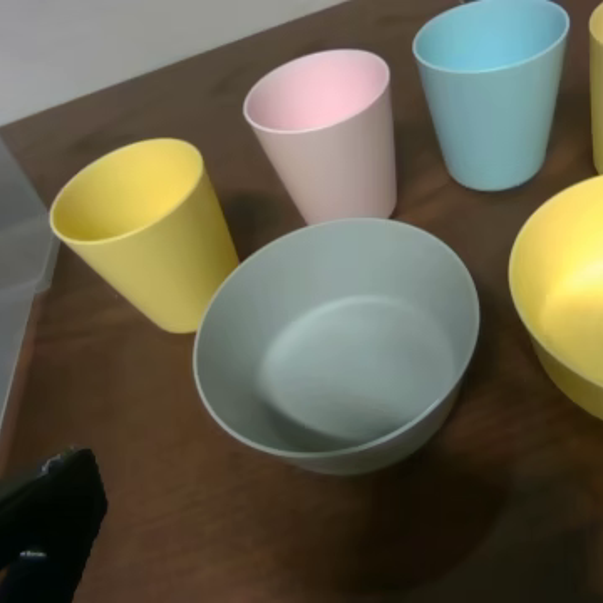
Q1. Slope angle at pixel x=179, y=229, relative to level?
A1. 85°.

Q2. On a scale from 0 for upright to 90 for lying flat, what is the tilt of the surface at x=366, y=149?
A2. 8°.

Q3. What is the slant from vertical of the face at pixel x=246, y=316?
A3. 12°.

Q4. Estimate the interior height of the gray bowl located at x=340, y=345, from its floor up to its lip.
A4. 4.5 centimetres.

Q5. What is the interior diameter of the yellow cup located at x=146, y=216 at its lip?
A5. 6.8 centimetres.

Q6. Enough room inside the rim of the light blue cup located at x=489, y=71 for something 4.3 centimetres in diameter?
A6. Yep.

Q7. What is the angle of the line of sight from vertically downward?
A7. 44°.

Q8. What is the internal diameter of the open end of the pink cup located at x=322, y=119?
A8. 6.9 centimetres.

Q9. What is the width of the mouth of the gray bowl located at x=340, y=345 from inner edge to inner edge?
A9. 11.1 centimetres.

